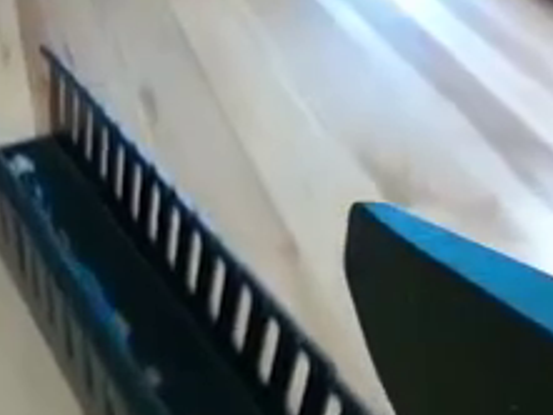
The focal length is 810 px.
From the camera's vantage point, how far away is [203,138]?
1.239 ft

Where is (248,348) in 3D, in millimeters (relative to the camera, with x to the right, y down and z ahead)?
(-10, 42, 256)

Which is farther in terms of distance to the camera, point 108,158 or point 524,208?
point 524,208

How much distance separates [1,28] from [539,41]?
0.992ft

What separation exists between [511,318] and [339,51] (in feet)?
1.272

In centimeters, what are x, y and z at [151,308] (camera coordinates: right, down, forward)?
(-4.4, 3.5, 28.8)

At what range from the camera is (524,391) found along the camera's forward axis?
0.267ft

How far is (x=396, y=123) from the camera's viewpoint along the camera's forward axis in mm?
405

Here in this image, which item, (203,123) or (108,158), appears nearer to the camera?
(108,158)

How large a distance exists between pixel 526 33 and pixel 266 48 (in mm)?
150

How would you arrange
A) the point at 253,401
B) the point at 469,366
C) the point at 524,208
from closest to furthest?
the point at 469,366 < the point at 253,401 < the point at 524,208

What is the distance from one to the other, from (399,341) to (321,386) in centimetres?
13.0

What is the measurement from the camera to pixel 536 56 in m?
0.470

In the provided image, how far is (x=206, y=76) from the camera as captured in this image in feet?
1.383

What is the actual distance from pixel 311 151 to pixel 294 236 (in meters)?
0.060

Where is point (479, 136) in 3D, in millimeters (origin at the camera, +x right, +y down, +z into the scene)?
(90, -34, 402)

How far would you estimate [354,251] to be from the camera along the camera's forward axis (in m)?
0.112

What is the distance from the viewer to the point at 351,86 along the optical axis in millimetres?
429

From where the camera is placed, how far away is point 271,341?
24.9cm

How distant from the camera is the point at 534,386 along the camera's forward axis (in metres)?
0.080

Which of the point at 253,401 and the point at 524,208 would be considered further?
the point at 524,208

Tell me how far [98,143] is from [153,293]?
0.067 metres

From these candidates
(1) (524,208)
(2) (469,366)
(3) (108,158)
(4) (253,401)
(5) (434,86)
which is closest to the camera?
(2) (469,366)
